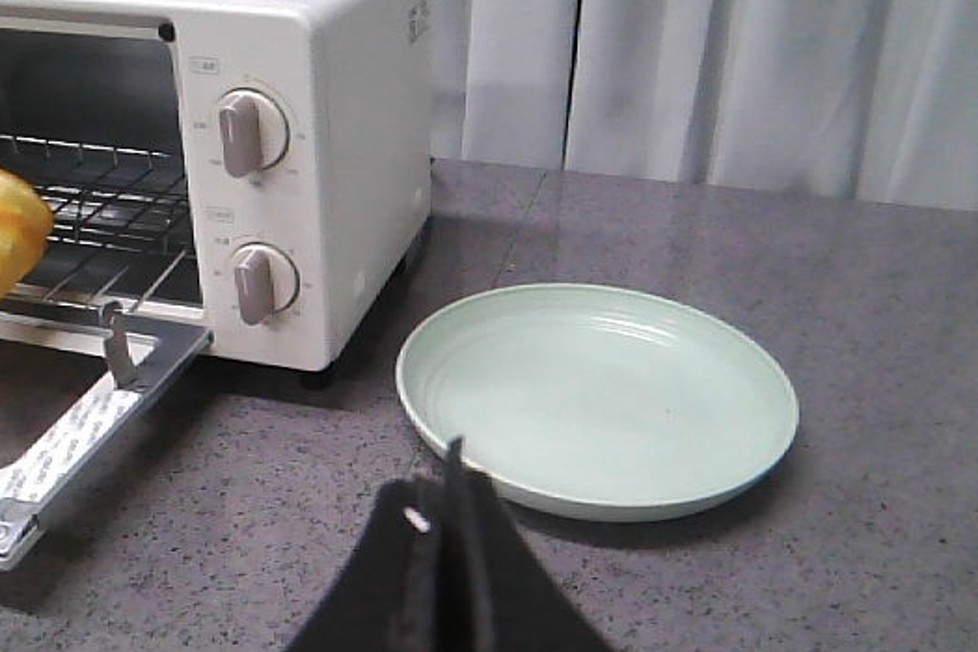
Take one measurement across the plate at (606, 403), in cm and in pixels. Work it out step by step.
Actual size ~ 19.0 cm
Edges: (397, 367), (790, 438)
Size in the image = sqrt((790 - 397)**2 + (438 - 367)**2) = 399 px
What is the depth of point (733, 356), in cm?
49.4
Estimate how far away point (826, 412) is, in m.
0.49
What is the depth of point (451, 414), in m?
0.47
